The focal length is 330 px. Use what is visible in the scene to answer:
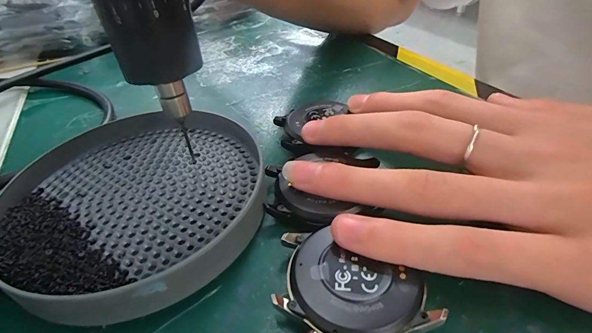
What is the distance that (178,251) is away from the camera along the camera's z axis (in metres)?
0.124

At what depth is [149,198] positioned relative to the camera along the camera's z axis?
0.480 ft

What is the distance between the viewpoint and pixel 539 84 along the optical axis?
0.258m

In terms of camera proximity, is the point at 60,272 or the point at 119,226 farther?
the point at 119,226

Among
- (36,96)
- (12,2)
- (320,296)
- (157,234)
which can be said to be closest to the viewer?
(320,296)

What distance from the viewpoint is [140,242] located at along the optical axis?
0.419 ft

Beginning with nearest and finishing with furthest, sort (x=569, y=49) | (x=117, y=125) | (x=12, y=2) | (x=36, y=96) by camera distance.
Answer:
(x=117, y=125) < (x=569, y=49) < (x=36, y=96) < (x=12, y=2)

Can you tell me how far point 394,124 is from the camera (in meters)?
0.139

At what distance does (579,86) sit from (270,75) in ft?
0.723

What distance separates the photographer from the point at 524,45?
0.832 ft

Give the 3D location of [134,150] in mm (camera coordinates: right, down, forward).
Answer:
(-88, -9, 176)

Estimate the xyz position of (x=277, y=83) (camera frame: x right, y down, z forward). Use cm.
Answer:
(-1.4, -6.3, 25.0)

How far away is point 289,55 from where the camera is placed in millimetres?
290

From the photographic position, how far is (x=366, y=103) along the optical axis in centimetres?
17.9

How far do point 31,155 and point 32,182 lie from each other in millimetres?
55

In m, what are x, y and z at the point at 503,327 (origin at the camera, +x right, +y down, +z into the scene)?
(0.064, 0.050, 0.104)

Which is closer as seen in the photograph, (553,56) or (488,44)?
(553,56)

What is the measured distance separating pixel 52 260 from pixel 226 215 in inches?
2.54

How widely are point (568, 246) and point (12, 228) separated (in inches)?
7.76

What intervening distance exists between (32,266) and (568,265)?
0.570 ft

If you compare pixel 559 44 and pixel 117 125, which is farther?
pixel 559 44

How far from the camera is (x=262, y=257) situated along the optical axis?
0.128 meters

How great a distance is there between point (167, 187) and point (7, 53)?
29.3cm
